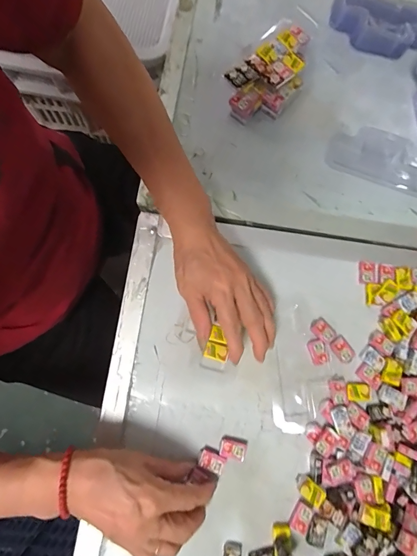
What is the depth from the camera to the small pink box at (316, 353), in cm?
36.9
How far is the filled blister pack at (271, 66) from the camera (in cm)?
41.4
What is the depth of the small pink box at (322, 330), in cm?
37.1
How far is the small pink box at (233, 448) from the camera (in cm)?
34.6
